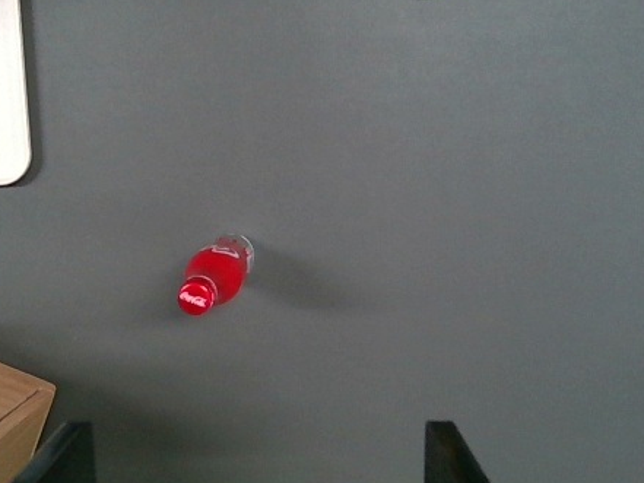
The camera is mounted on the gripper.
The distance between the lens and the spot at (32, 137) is 0.59m.
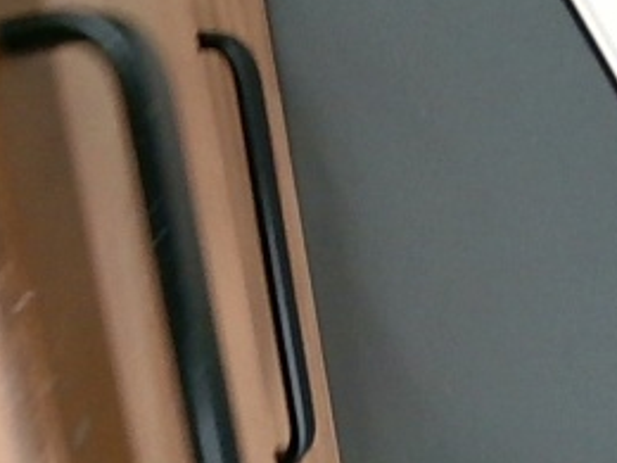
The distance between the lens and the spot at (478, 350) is 0.46m.
